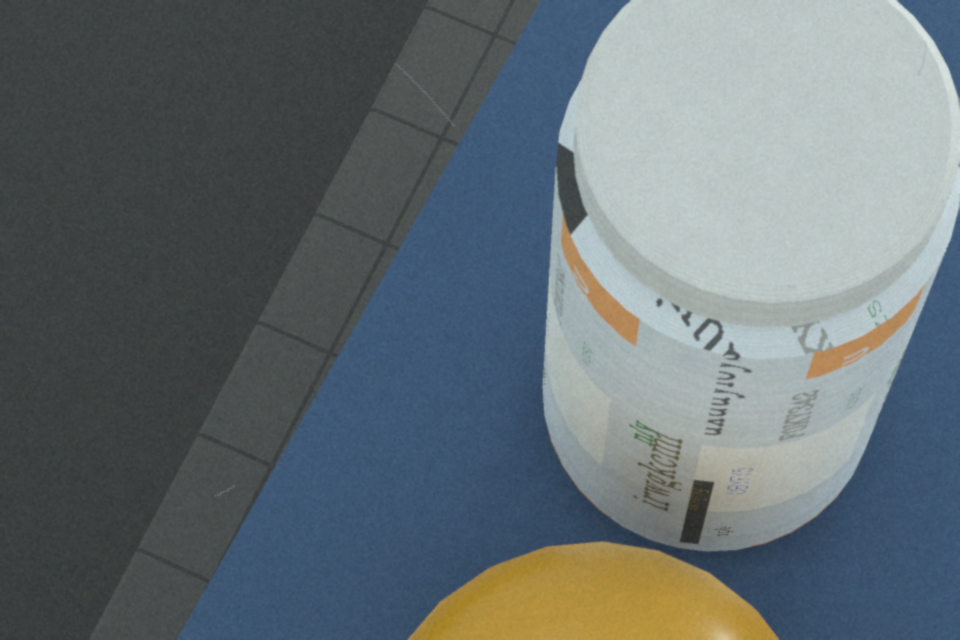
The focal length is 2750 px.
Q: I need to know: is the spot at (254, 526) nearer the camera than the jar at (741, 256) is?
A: nope
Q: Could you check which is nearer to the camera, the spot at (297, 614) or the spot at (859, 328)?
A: spot at (859, 328)
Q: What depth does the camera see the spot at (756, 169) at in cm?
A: 43.9
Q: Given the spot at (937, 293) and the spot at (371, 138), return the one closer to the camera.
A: spot at (937, 293)
